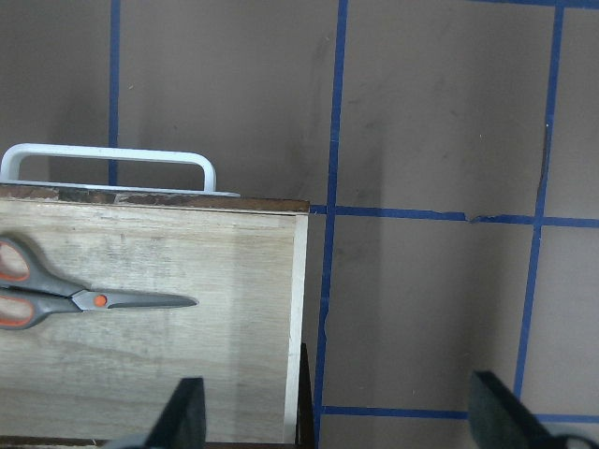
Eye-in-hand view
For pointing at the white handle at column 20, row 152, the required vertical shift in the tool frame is up.
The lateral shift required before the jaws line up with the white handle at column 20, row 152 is 238 mm left.
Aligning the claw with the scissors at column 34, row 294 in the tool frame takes 243 mm left and 23 mm down.
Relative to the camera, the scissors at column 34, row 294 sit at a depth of 371 mm.
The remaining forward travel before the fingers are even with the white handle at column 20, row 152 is 194 mm.
